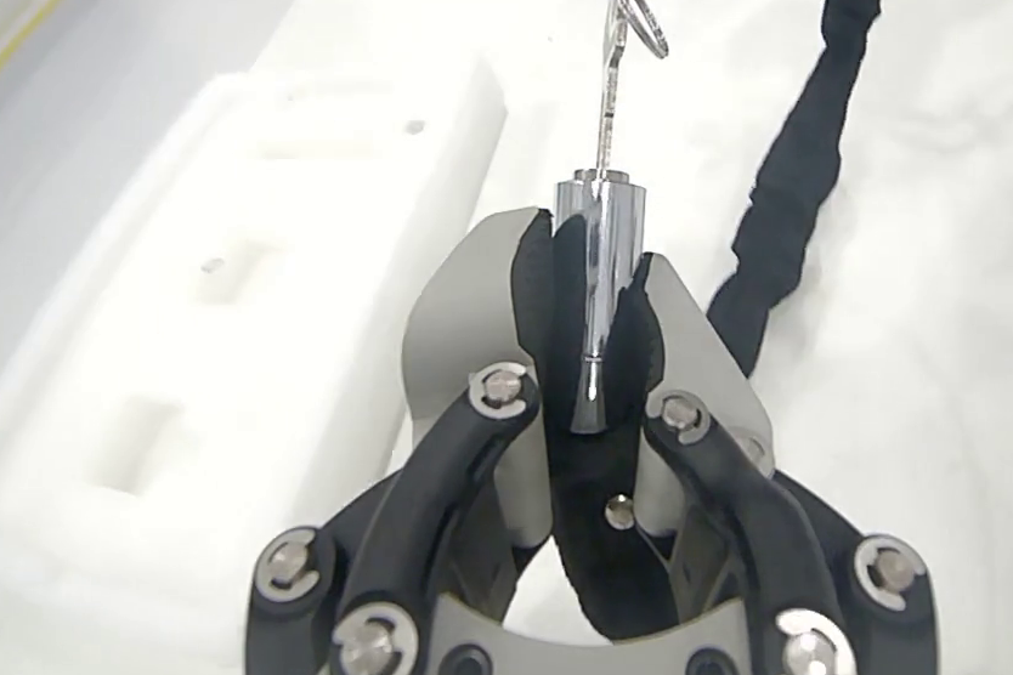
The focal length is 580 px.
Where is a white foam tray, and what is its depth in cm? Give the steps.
Location: (202, 391)
Edges: (81, 614), (391, 87)
Apparent span = sqrt((391 - 81)^2 + (614 - 87)^2) = 611 px
Actual span: about 28.8 cm
Distance = focal length * actual span / apparent span = 580 * 28.8 / 611 = 27.3 cm
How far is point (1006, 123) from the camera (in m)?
0.273
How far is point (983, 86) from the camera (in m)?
0.289
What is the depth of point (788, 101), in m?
0.314
